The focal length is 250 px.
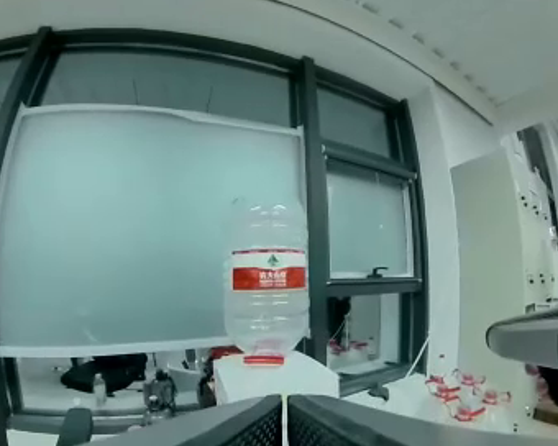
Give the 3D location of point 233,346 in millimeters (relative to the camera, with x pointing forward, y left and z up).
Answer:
(1080, 223, -593)

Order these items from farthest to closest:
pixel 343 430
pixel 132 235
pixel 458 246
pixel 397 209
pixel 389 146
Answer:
pixel 389 146 > pixel 397 209 > pixel 458 246 > pixel 132 235 > pixel 343 430

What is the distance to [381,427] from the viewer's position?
65 millimetres

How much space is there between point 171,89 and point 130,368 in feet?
5.405

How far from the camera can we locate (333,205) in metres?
1.448

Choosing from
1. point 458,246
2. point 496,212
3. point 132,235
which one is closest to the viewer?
point 132,235

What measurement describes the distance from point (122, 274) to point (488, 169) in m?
2.016

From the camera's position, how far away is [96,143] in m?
1.037

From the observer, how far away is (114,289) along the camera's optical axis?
0.941 metres

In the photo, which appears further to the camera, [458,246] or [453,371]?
[458,246]

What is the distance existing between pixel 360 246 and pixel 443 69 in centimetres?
165.8

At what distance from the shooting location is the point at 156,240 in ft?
3.463

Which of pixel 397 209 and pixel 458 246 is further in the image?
pixel 397 209

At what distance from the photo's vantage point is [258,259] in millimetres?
572

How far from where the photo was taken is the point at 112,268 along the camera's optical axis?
3.143 ft

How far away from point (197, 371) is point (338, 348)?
1.072 meters

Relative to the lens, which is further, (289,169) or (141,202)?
(289,169)

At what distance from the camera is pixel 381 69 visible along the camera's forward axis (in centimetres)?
159.9

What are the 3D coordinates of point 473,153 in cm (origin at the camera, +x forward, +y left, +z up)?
(172.5, -154.5, 63.1)

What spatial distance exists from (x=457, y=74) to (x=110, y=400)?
3.395 meters

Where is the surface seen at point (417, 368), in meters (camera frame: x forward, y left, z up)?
(1.419, -1.007, -0.995)

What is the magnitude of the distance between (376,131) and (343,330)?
5.055 ft

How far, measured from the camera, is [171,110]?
1197 mm
